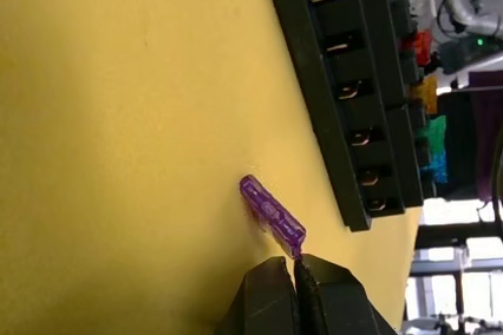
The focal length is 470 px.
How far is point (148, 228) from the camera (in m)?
0.075
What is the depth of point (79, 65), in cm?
6.5
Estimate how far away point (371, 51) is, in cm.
13.4
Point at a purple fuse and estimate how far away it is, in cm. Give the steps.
Position in the image: (272, 214)
Edge pixels: (240, 181), (301, 246)
Size in the image = √((301 - 240)² + (246 - 181)²) = 89 px
Real size ≈ 2.0 cm
Depth = focal length · real size / size in the image = 470 · 2.0 / 89 = 10.6 cm
